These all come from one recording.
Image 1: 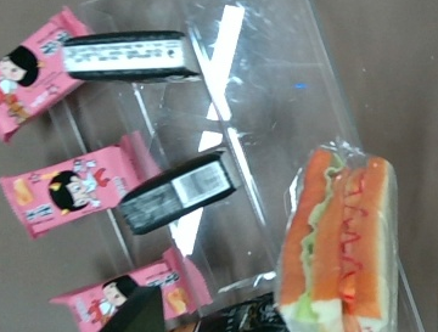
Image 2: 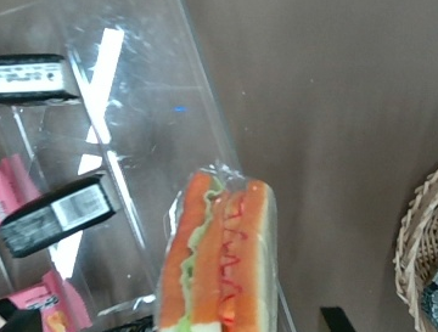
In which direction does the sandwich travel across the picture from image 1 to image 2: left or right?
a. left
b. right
a.
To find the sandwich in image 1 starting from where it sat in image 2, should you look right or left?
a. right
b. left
a.
